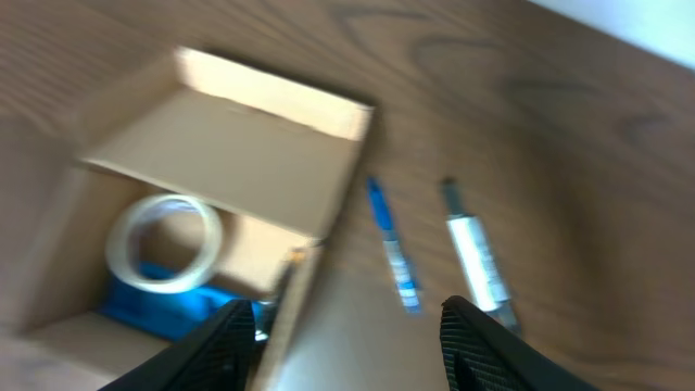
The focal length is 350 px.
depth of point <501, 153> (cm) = 36.9
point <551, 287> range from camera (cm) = 35.5
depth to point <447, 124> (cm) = 37.2
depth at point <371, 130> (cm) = 37.1
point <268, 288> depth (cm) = 35.1
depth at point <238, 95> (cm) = 35.4
